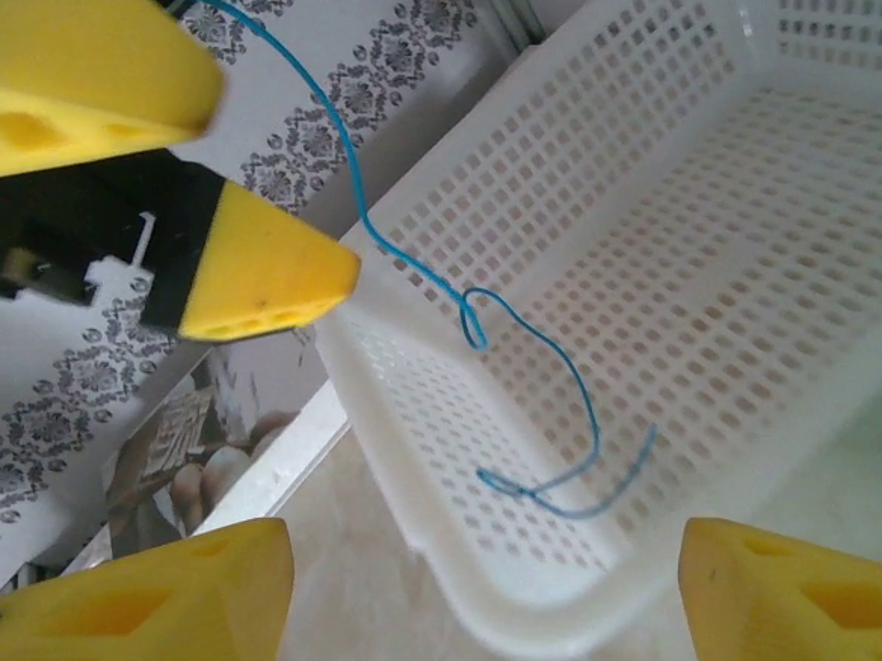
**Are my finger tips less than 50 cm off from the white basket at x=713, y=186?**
yes

